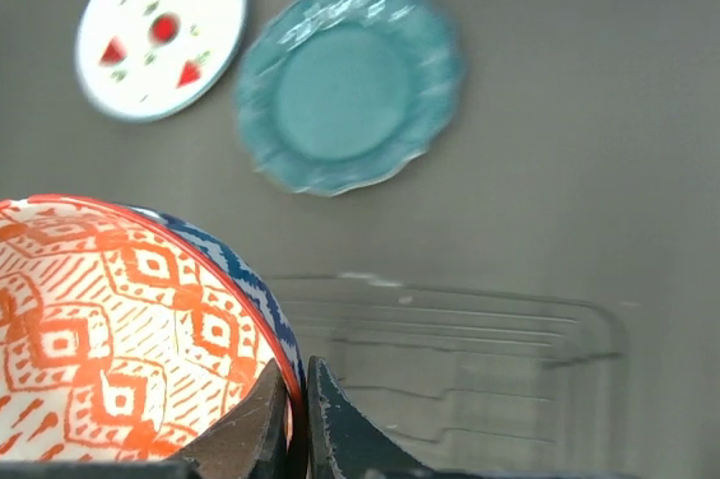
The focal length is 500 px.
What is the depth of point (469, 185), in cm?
42.1
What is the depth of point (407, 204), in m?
0.436
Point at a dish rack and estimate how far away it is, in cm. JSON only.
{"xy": [481, 381], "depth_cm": 39.9}
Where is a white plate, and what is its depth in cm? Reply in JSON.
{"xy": [152, 47], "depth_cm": 53.7}
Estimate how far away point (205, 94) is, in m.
0.516
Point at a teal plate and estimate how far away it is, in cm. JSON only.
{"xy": [347, 91], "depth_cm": 45.9}
